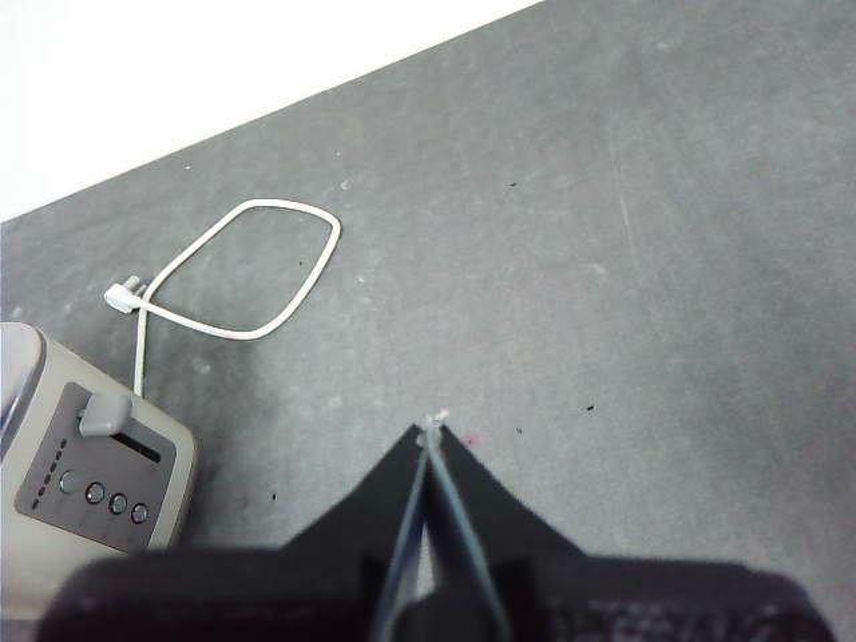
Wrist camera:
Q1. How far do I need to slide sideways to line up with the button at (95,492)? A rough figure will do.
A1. Left: 21cm

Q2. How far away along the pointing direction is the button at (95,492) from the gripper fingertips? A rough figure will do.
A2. 20cm

